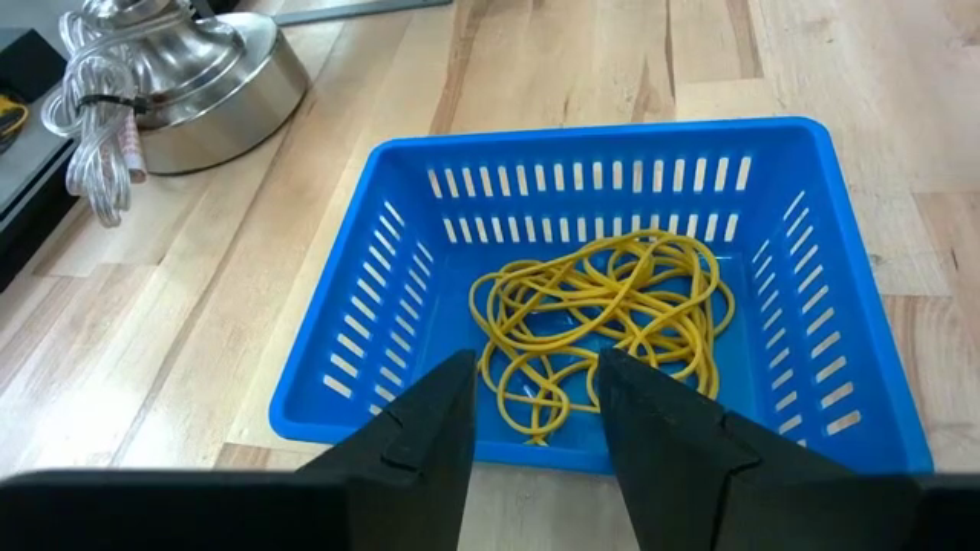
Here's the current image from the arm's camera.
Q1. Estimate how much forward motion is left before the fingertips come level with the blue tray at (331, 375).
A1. Roughly 36 millimeters

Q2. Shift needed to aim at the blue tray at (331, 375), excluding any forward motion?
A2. 60 millimeters left, then 24 millimeters down

